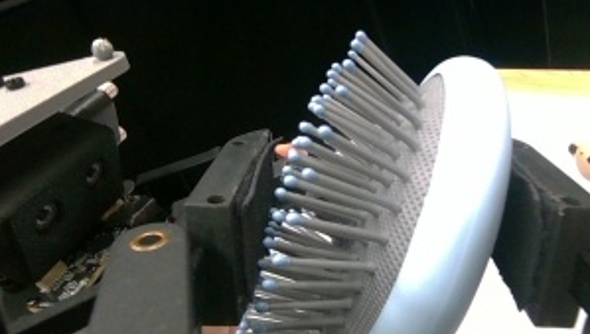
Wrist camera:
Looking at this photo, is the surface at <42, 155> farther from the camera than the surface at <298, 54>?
no
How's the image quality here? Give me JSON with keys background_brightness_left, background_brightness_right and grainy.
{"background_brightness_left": "mostly dark", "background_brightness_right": "bright", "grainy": true}
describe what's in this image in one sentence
A hairbrush with a pale blue back and grey, blue-tipped bristles is held between black gripper jaws against a mostly dark background.
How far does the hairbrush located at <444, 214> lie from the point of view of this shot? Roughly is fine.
70 millimeters
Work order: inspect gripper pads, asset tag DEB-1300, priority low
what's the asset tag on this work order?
DEB-1300
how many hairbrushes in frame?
Just one
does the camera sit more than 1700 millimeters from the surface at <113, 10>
no
